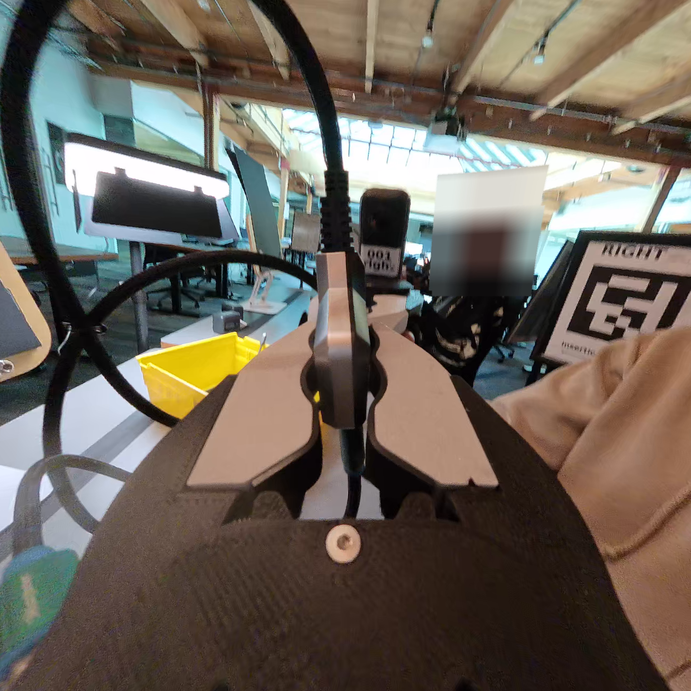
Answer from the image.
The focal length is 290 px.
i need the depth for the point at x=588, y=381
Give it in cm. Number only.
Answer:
38.3
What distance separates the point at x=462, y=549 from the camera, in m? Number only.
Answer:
0.049
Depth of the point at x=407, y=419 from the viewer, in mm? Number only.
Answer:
79
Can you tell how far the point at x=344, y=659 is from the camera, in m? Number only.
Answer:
0.038
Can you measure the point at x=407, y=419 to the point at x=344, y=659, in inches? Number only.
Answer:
1.9
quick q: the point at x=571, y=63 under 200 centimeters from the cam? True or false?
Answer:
False
